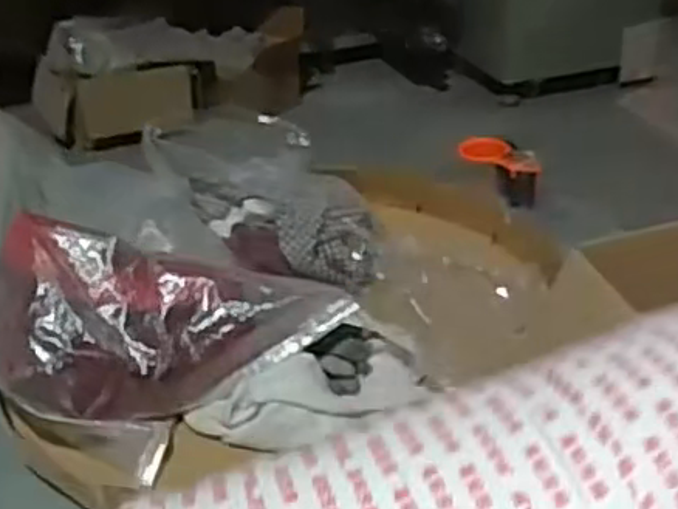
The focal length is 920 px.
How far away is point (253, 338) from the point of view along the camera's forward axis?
39.73 inches

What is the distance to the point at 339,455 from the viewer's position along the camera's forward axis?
0.34m

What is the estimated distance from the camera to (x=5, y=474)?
951 mm

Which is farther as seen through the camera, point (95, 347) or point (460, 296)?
point (460, 296)

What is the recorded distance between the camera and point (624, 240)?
3.181 feet

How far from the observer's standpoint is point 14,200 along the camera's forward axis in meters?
1.09

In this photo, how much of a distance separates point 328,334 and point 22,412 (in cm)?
34.9

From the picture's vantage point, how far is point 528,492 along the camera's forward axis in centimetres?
30.2

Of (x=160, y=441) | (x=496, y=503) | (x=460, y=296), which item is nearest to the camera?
(x=496, y=503)

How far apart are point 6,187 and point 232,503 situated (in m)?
0.88

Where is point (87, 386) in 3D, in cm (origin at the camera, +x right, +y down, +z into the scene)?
(-26.7, 14.0, 96.9)

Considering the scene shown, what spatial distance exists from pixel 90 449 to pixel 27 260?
0.22 metres

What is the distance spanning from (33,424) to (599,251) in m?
0.64

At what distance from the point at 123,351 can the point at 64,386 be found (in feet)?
0.23

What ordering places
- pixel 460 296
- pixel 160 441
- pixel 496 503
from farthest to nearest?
pixel 460 296 → pixel 160 441 → pixel 496 503

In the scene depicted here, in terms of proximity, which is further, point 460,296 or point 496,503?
point 460,296

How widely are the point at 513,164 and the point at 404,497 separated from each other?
113.4 centimetres

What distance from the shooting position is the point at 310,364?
101.4cm

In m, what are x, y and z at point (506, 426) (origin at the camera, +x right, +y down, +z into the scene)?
(0.060, 0.061, 0.325)

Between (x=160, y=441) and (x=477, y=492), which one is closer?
(x=477, y=492)

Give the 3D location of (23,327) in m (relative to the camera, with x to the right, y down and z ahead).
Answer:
(-0.337, 0.078, 0.980)

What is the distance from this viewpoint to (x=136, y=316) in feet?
3.24

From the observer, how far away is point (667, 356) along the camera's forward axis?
1.110 feet
